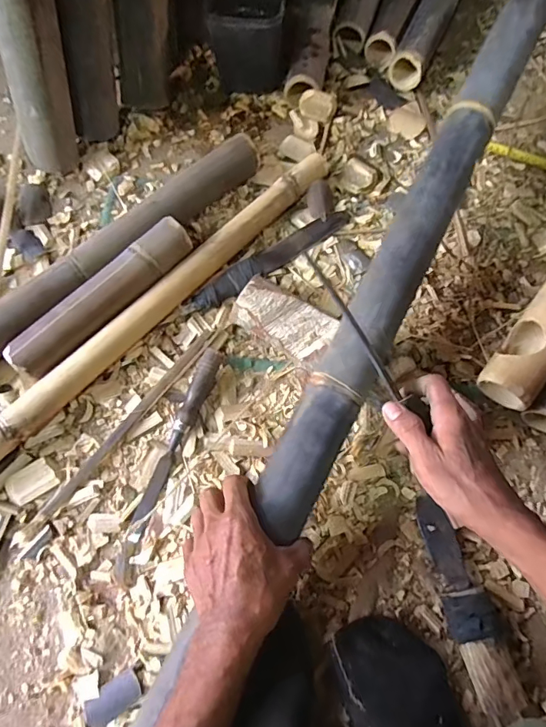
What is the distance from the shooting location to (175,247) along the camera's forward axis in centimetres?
56.5

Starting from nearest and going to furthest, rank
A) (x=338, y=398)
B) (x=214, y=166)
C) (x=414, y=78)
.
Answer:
(x=338, y=398) < (x=214, y=166) < (x=414, y=78)

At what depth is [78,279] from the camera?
22.20 inches

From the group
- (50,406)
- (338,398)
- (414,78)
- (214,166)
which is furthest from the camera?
(414,78)

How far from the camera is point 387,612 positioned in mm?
496

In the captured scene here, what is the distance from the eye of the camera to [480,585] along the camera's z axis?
0.49m

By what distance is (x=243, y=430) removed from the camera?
1.806 feet

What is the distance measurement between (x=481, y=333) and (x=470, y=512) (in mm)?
318

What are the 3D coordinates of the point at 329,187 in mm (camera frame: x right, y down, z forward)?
(84, -263, 660)

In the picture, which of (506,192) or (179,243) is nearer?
(179,243)

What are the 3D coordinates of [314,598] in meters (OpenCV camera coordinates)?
(0.047, 0.264, 0.496)

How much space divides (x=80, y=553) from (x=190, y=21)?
803mm

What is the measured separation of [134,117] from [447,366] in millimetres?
601

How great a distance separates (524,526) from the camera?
340 mm

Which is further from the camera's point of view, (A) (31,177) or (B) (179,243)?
(A) (31,177)

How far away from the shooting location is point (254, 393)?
22.56 inches

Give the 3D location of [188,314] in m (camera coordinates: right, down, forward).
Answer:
(-0.114, -0.065, 0.593)

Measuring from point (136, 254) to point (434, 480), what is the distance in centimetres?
42.0

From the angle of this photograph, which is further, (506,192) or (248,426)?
(506,192)

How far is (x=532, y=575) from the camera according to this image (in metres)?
0.34

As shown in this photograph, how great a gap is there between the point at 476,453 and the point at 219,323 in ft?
1.16

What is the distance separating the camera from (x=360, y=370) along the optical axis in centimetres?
46.3

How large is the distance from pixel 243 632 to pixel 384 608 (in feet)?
0.74
